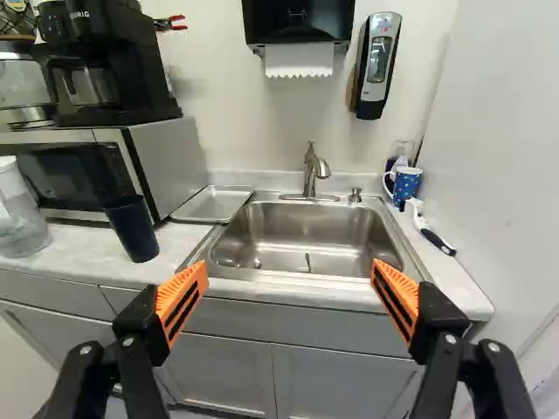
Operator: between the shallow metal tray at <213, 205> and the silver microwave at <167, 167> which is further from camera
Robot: the shallow metal tray
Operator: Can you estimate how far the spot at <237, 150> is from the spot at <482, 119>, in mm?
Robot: around 797 mm
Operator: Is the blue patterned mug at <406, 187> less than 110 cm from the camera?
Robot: yes
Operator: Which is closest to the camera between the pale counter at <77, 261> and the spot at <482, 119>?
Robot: the spot at <482, 119>
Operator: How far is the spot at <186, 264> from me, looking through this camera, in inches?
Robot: around 20.9 in
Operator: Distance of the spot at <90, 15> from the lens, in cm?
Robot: around 43.6 cm
